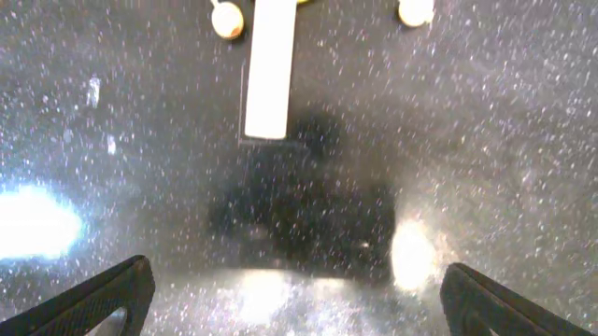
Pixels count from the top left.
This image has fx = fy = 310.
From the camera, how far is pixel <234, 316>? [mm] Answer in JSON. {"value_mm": 133}
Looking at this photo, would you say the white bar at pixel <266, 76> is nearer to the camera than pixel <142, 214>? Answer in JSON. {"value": true}
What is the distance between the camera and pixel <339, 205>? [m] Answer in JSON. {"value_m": 0.128}
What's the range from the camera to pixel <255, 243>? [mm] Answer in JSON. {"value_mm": 130}
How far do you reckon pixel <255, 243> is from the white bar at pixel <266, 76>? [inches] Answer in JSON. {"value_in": 2.7}
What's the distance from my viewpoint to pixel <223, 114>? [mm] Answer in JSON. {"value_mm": 125}
